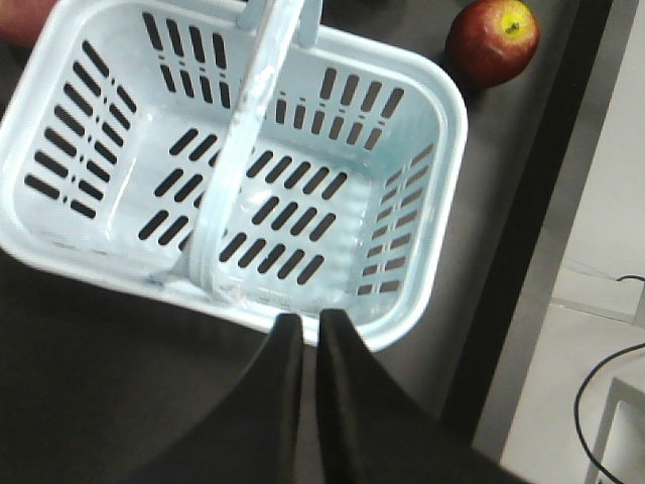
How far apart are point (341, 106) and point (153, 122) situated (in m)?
0.176

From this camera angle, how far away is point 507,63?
43.2 cm

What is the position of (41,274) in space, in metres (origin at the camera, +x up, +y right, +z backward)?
(-0.044, -0.231, -0.423)

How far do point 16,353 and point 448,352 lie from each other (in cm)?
36.0

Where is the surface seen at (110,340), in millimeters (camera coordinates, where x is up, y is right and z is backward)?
(-98, -170, -415)

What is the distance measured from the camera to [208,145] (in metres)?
0.453

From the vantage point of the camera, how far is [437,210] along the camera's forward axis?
0.314 metres

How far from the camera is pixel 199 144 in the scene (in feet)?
1.477

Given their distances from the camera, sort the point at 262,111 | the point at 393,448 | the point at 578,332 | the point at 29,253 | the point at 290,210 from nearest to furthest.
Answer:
the point at 393,448, the point at 262,111, the point at 29,253, the point at 290,210, the point at 578,332

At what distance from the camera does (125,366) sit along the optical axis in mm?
411

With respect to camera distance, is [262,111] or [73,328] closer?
[262,111]

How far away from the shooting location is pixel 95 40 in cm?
32.8

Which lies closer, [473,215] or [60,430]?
[60,430]

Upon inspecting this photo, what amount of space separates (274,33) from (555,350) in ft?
3.453

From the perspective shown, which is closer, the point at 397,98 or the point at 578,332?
the point at 397,98

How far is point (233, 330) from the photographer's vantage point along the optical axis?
0.422 meters

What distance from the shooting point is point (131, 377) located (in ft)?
1.343

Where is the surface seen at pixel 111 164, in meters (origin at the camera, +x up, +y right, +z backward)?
(0.046, -0.166, -0.406)

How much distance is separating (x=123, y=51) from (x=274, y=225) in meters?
0.181

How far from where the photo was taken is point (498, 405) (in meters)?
0.371

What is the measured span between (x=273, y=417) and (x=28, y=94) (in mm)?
298

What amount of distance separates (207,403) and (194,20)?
11.45 inches

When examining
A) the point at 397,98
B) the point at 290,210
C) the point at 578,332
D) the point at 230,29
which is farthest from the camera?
the point at 578,332
